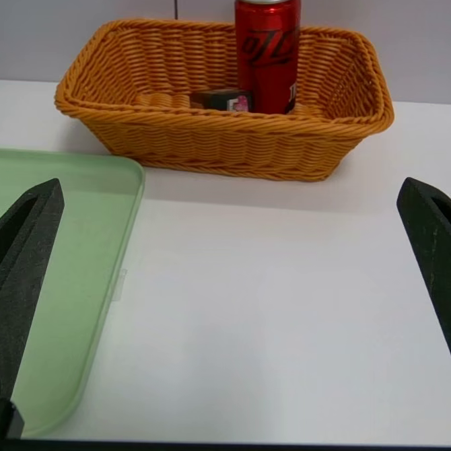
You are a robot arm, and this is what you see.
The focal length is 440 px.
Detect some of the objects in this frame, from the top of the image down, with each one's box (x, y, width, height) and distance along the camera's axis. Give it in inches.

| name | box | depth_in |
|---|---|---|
| orange wicker basket | [55, 20, 338, 161] | 20.3 |
| small black box | [190, 88, 63, 24] | 15.5 |

